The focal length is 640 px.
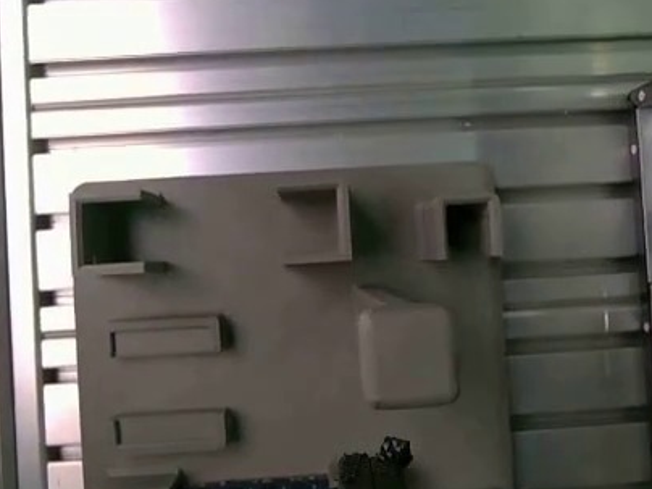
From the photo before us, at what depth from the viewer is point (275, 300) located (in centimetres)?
32.4

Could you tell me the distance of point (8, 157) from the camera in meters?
0.329

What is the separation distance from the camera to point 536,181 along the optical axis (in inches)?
13.19

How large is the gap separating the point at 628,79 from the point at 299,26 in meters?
0.177

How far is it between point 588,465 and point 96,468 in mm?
253

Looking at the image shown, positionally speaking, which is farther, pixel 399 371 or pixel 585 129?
pixel 585 129

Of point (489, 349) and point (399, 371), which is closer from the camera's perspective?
point (399, 371)

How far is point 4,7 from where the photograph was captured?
1.079ft

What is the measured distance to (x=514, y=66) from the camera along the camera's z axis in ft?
1.100

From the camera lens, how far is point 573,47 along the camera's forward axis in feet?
1.104

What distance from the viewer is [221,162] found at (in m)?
0.331

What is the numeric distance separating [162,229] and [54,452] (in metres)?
0.128

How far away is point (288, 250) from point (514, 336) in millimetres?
126

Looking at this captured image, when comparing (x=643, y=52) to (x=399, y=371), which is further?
(x=643, y=52)

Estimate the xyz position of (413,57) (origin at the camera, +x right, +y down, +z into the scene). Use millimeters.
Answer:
(46, -99, 334)

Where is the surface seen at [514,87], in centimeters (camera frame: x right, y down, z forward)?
(9.9, -8.3, 33.5)

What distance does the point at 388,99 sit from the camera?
1.094ft

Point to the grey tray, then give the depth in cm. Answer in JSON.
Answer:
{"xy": [299, 304], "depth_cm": 32.5}
